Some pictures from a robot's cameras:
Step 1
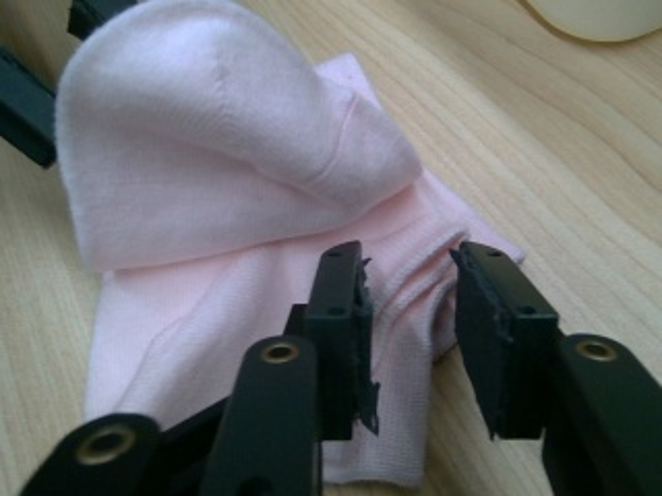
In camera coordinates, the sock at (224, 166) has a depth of 9 centimeters.
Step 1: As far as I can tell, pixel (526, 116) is 14 centimeters from the camera.
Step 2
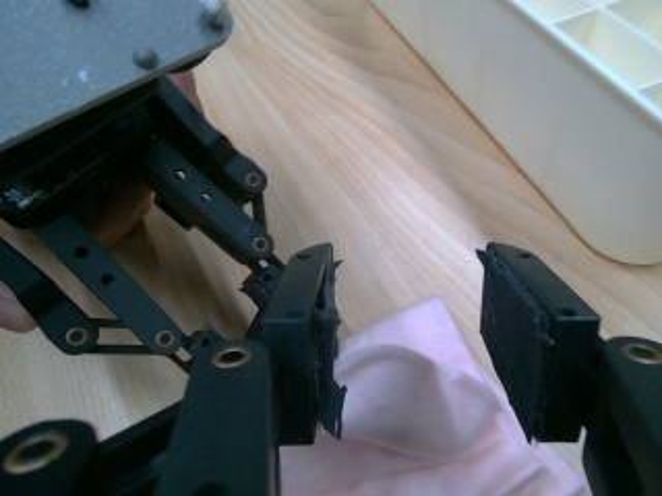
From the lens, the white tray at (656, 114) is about 13 centimeters away.
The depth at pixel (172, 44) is 10 centimeters.
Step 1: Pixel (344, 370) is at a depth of 7 centimeters.
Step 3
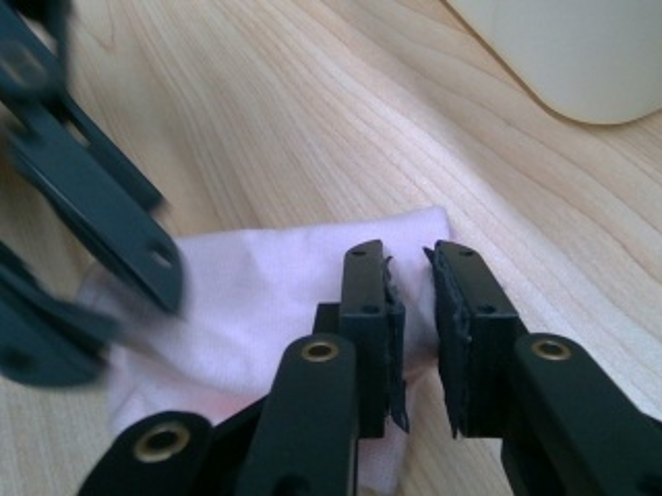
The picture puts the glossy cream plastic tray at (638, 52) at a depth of 12 centimeters.
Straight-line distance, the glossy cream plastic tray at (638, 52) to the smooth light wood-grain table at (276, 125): 12 centimeters.
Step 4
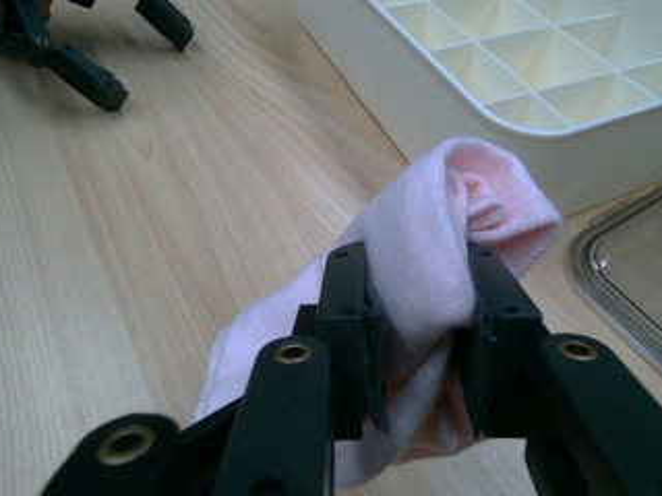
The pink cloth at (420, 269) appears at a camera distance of 9 centimeters.
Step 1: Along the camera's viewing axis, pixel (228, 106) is 8 centimeters out.
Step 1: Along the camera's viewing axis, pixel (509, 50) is 15 centimeters out.
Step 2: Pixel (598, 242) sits 18 centimeters from the camera.
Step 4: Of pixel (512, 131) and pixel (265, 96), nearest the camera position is pixel (512, 131).
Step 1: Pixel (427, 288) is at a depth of 10 centimeters.
